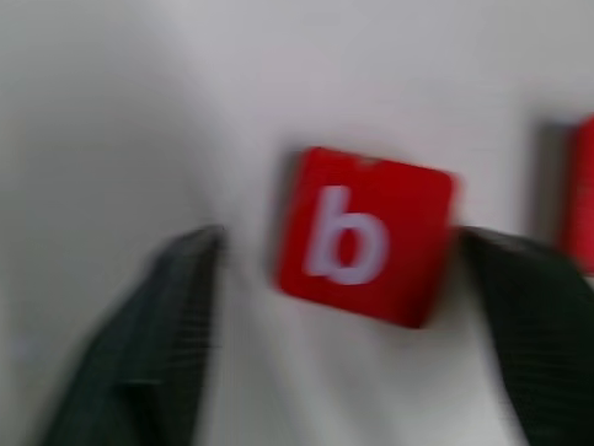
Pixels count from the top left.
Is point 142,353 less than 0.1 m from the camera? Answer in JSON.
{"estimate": true}
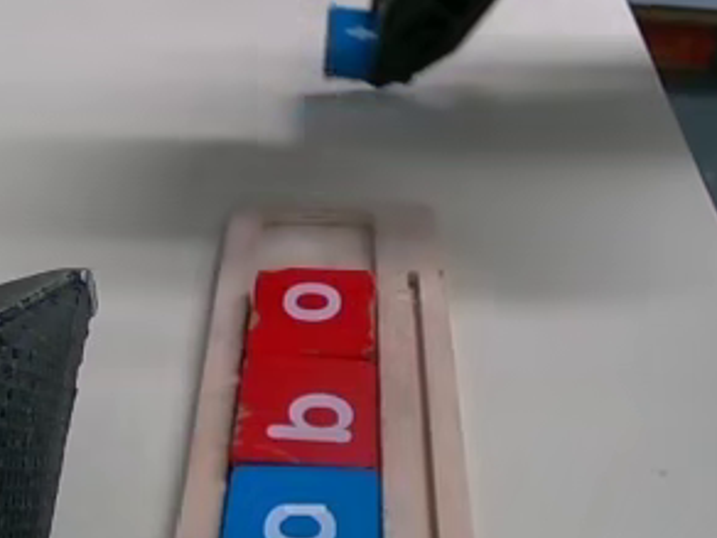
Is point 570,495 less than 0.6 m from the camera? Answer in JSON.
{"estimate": true}
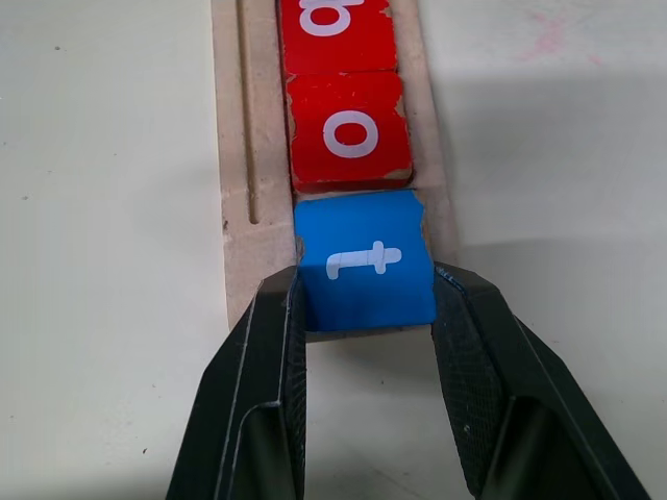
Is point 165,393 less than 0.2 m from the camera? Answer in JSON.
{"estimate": true}
